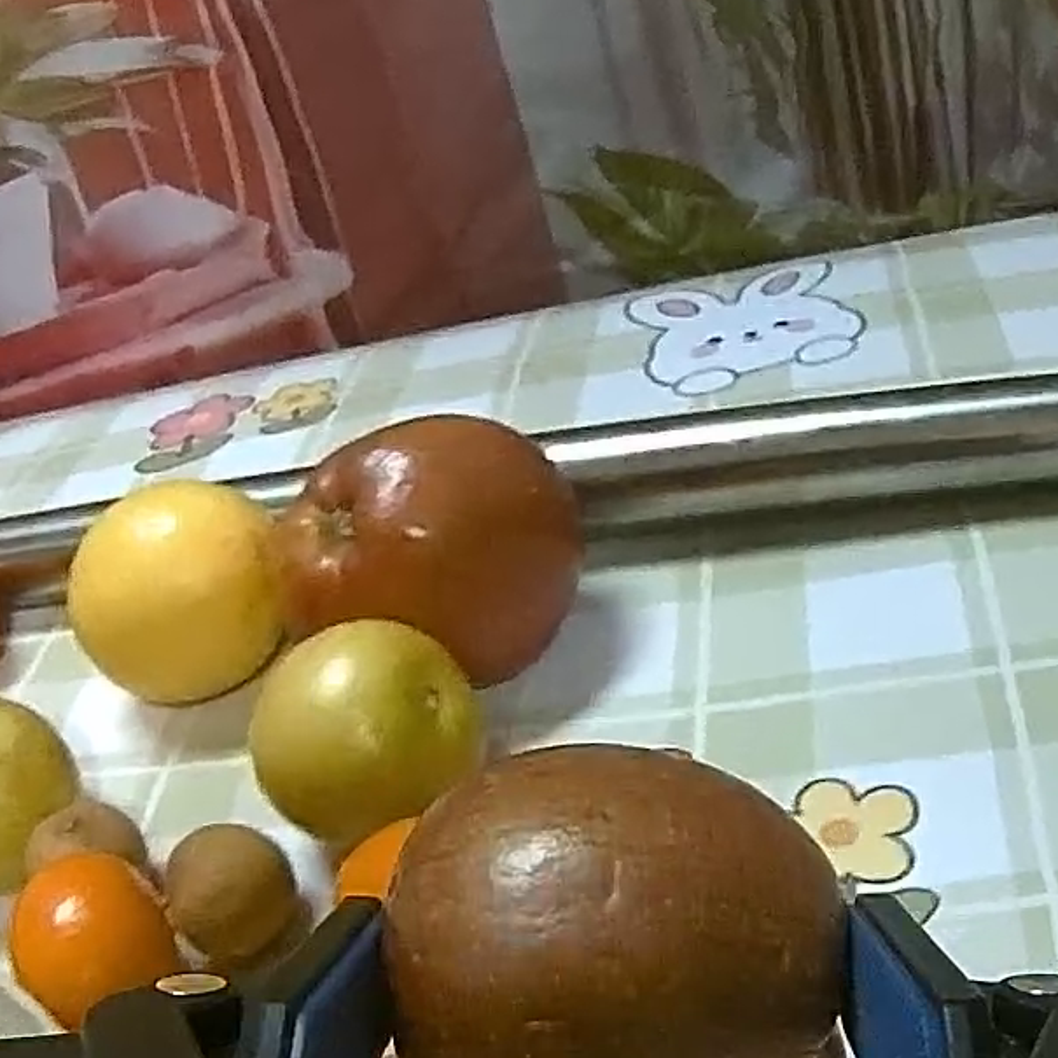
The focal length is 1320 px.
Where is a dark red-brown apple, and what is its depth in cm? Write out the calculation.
Pixel: (446, 542)
Opposite edges: (294, 501), (578, 577)
Apparent size = sqrt((578 - 294)^2 + (577 - 501)^2) = 294 px
Physical size: about 6.7 cm
Distance from the camera = focal length * physical size / apparent size = 1320 * 6.7 / 294 = 30.1 cm
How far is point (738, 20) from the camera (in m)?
0.62
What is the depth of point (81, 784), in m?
0.30
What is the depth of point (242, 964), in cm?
25.7
